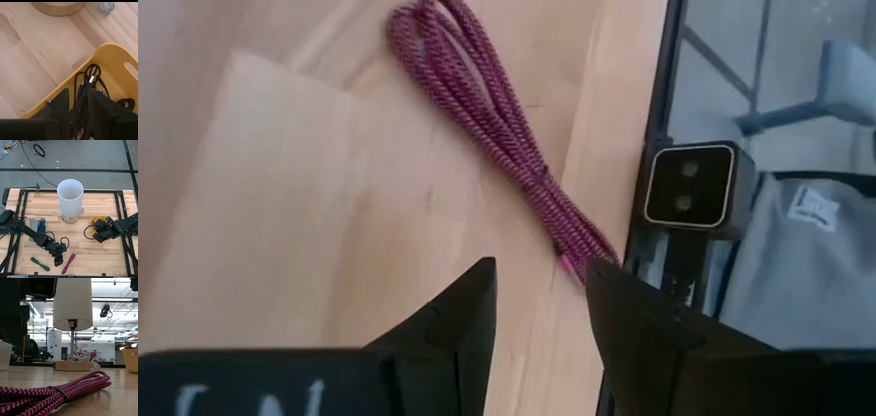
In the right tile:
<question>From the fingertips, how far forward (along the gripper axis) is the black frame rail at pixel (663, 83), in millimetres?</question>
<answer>156 mm</answer>
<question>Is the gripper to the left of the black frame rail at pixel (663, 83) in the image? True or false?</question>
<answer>true</answer>
